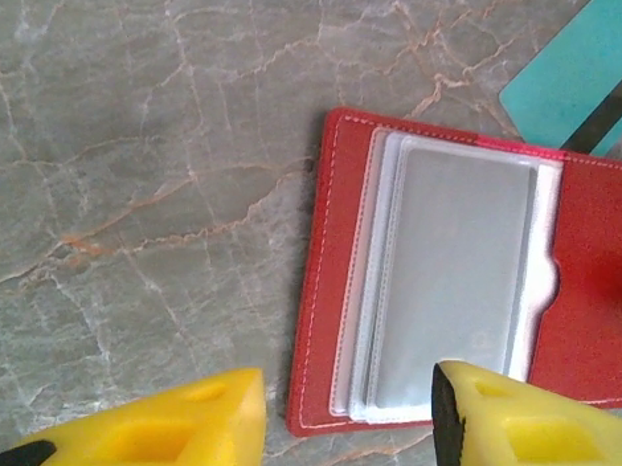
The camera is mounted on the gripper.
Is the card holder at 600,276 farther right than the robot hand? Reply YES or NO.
YES
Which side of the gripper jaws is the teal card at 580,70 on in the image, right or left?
right
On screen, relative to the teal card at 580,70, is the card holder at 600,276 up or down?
down
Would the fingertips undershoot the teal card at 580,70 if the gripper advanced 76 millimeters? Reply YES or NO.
YES
